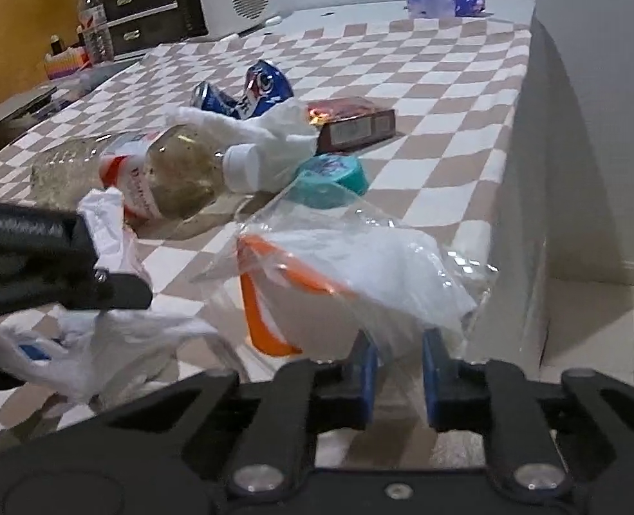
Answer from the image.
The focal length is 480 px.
Input: How much distance separates the camera from the spot at (x=612, y=61)? (Unit: inches) Number only.
Output: 31.3
Input: How much distance separates the camera from the spot at (x=308, y=259)? (Unit: inches) Number only.
Output: 5.5
Input: How much distance separates the camera from the spot at (x=29, y=32)? (Unit: inches) Number only.
Output: 43.2
